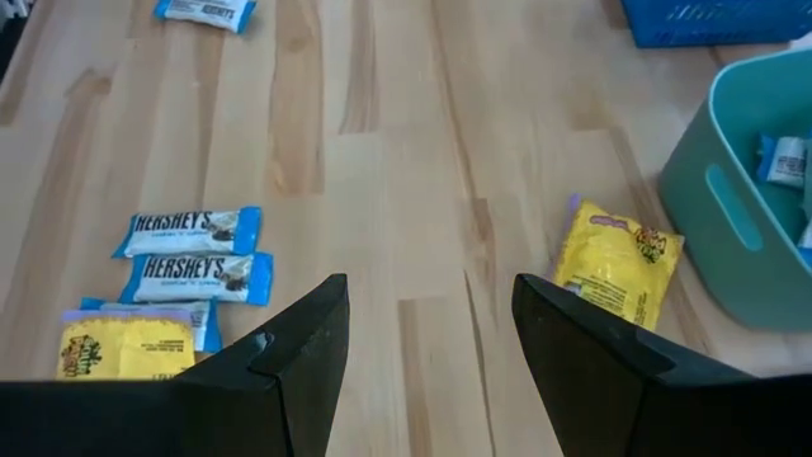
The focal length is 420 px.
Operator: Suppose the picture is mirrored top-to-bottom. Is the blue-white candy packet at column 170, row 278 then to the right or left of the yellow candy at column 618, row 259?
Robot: left
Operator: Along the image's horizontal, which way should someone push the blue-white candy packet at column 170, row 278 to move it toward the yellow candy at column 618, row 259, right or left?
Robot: right
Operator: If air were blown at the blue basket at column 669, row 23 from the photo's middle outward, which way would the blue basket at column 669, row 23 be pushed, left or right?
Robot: right
